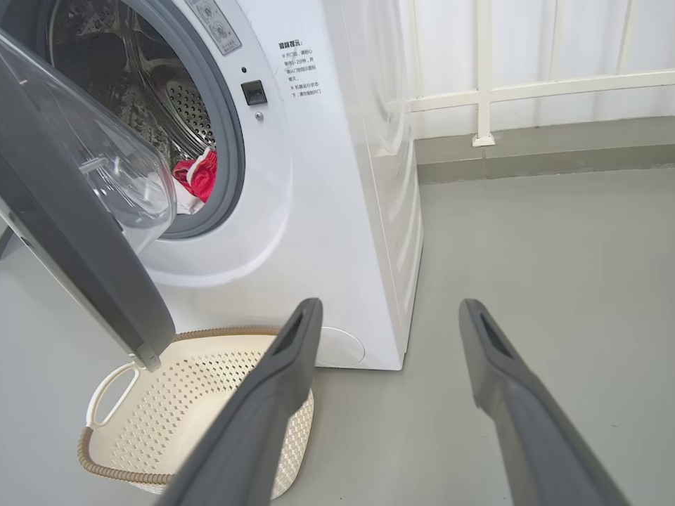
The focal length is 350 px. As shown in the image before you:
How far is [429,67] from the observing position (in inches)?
49.61

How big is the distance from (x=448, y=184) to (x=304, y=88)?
98.9 centimetres

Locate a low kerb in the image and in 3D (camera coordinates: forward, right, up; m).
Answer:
(598, 151), at (1.028, 0.831, 0.329)

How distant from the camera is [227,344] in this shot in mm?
627

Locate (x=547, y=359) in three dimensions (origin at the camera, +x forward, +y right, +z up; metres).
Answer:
(0.563, 0.374, -0.190)

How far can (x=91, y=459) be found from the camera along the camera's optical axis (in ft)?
1.56

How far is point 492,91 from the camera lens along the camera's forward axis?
3.853ft

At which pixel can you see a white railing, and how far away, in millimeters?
(598,78), 1068 millimeters

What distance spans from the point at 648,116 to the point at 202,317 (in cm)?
161.1

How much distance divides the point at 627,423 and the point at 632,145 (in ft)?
3.12

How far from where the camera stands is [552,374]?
1.756ft

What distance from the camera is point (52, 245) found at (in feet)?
0.74

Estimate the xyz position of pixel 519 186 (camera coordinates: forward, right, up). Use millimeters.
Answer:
(1104, 603, 222)

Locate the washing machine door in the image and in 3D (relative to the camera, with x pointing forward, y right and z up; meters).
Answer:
(55, 210), at (0.221, -0.165, 0.024)

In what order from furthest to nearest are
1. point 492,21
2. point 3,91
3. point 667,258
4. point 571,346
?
point 492,21 → point 667,258 → point 571,346 → point 3,91

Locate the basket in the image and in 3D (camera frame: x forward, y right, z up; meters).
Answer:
[197, 394], at (0.680, -0.270, -0.275)

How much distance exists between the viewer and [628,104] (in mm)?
1179

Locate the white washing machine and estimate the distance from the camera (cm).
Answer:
(323,175), 40.7 cm

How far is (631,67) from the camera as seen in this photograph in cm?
102.9

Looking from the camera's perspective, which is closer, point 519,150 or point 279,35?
point 279,35

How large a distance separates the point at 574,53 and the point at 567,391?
1123 mm

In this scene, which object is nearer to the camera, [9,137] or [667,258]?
[9,137]
